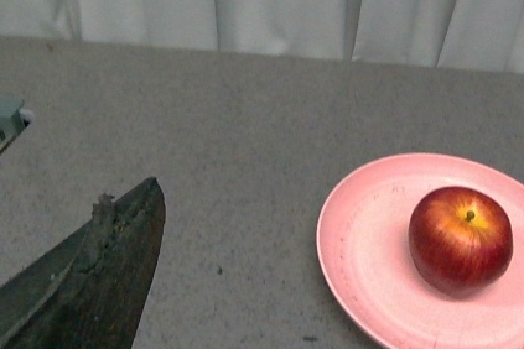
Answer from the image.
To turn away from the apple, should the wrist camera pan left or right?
Left
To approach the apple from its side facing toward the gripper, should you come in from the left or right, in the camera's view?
Left
